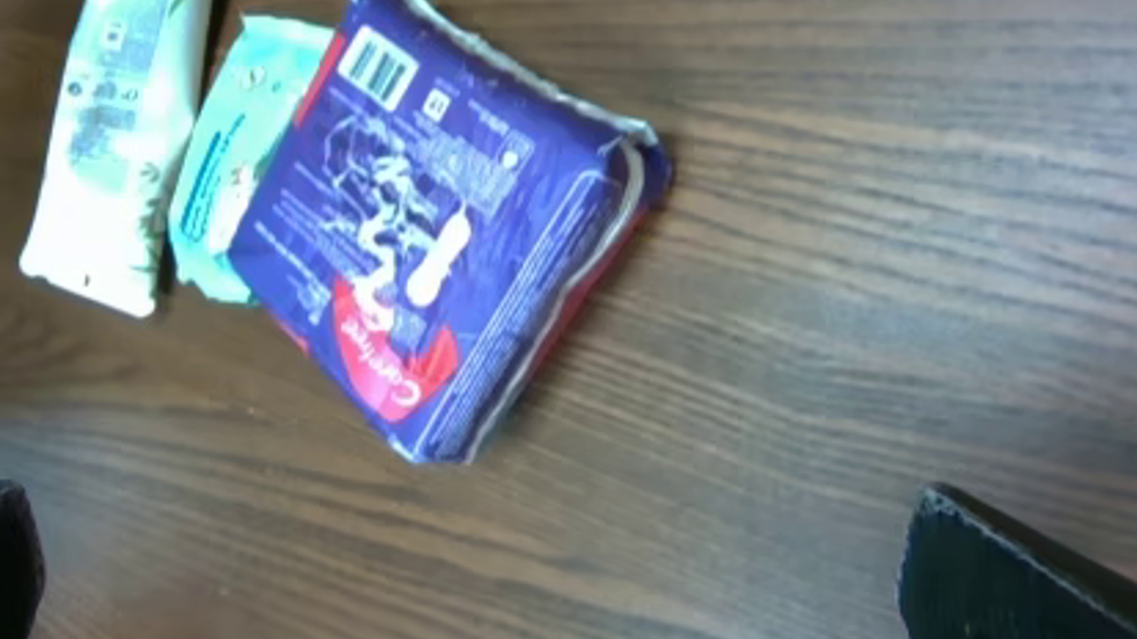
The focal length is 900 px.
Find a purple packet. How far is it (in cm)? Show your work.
Position in the image: (458, 191)
Opposite edges: (338, 382), (523, 68)
Size in the image = sqrt((523 - 338)**2 + (382 - 68)**2) = 364 px
True size ~ 12.3 cm
Distance from the camera = focal length * true size / size in the image = 900 * 12.3 / 364 = 30.4 cm
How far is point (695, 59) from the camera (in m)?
0.307
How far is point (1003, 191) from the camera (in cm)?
25.3
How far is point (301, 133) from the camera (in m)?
0.331
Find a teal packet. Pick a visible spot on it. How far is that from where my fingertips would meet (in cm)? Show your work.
Where the fingertips would meet: pixel (463, 532), depth ~ 9.5 cm
Teal packet: pixel (262, 81), depth ~ 38.7 cm
Forward = object depth - fingertip depth = 38.7 - 9.5 = 29.2 cm
Right of the fingertips ~ -8.7 cm
Down from the fingertips ~ -8.8 cm
Total distance = sqrt(forward**2 + right**2 + down**2) = sqrt(29.2**2 + (-8.7)**2 + (-8.8)**2) = 31.7 cm
